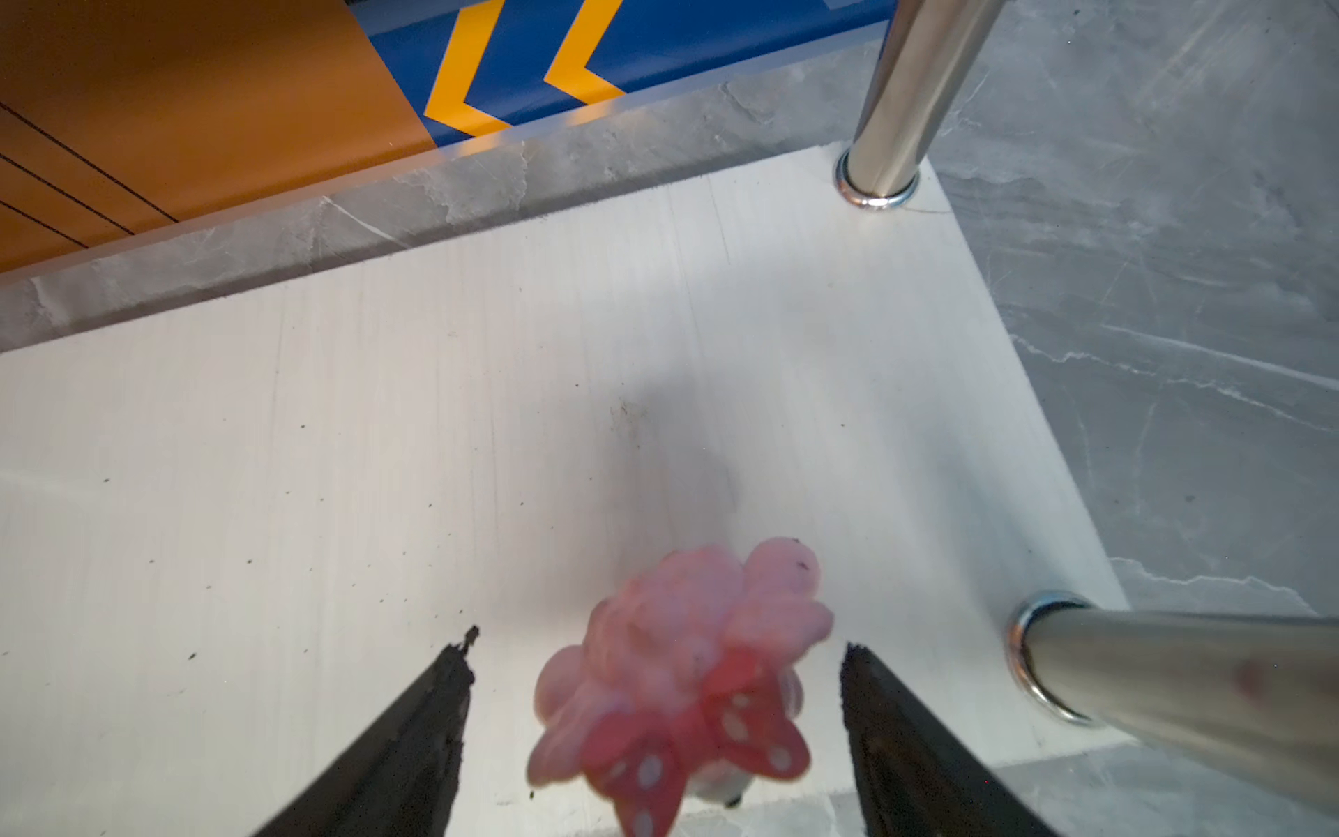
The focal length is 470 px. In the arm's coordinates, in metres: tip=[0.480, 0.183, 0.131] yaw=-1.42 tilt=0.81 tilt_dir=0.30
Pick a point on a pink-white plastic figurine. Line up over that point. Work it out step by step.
Pink-white plastic figurine: pixel (667, 704)
Going straight down, the gripper lands at: (648, 673)
Error right in the picture ≈ 0.005 m
Error up in the picture ≈ -0.003 m
Picture right, in the arm's axes = (cos(yaw), sin(yaw)) = (cos(-1.42), sin(-1.42)) = (0.150, -0.989)
Picture up, in the arm's axes = (-sin(yaw), cos(yaw)) = (0.989, 0.150)
Move = error right × picture right + error up × picture up = 0.005 × (0.150, -0.989) + (-0.003) × (0.989, 0.150) = (-0.002, -0.005) m
Target = tip + move = (0.480, 0.183) + (-0.002, -0.005) = (0.478, 0.178) m
Length of the move = √((-0.002)² + (-0.005)²) = 0.005 m
Lined up to begin with (within 0.02 m)? 0.005 < 0.02, so yes
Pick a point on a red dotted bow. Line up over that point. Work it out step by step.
Red dotted bow: pixel (644, 751)
Going straight down, the gripper lands at: (648, 673)
Error right in the picture ≈ 0.002 m
Error up in the picture ≈ -0.008 m
Picture right, in the arm's axes = (cos(yaw), sin(yaw)) = (cos(-1.42), sin(-1.42)) = (0.150, -0.989)
Picture up, in the arm's axes = (-sin(yaw), cos(yaw)) = (0.989, 0.150)
Move = error right × picture right + error up × picture up = 0.002 × (0.150, -0.989) + (-0.008) × (0.989, 0.150) = (-0.008, -0.003) m
Target = tip + move = (0.480, 0.183) + (-0.008, -0.003) = (0.472, 0.180) m
Length of the move = √((-0.008)² + (-0.003)²) = 0.009 m
Lined up to begin with (within 0.02 m)? 0.009 < 0.02, so yes
